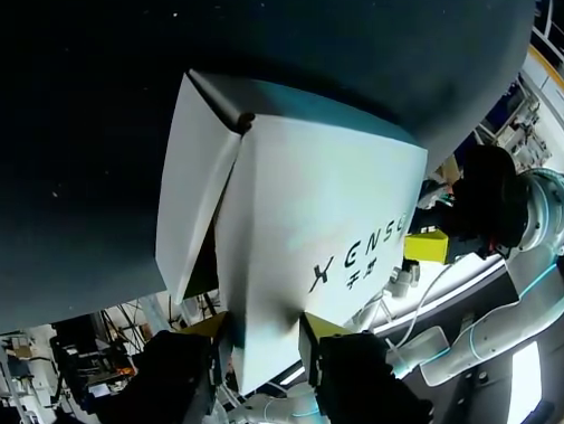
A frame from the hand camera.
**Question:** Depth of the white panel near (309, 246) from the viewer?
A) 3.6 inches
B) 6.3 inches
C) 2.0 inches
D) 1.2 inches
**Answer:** A

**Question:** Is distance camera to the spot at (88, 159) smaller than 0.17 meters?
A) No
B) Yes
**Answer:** B

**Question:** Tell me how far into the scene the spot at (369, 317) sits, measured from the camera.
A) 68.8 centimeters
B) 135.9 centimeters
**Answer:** B

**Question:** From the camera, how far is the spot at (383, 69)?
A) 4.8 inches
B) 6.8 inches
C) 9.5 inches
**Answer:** A

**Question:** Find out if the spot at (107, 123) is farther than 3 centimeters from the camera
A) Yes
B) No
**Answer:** A

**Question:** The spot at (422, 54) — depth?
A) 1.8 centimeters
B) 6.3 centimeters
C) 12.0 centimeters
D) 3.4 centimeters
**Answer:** C

